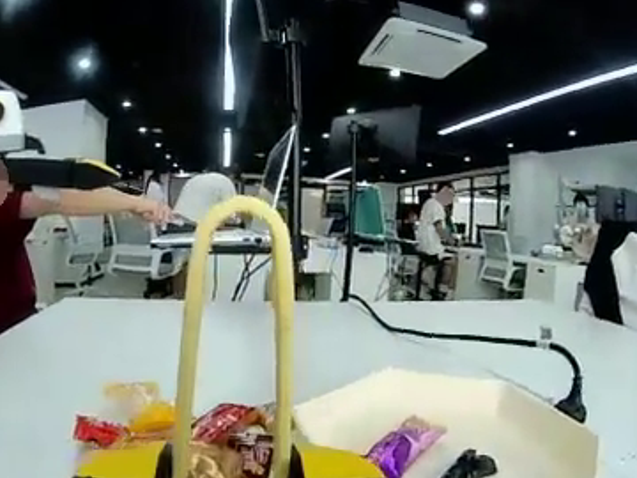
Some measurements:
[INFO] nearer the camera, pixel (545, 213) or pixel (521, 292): pixel (521, 292)
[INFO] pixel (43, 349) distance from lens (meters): 0.32
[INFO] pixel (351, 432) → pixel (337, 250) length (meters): 2.00
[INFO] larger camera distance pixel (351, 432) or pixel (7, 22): pixel (7, 22)
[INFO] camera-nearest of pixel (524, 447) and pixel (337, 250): pixel (524, 447)
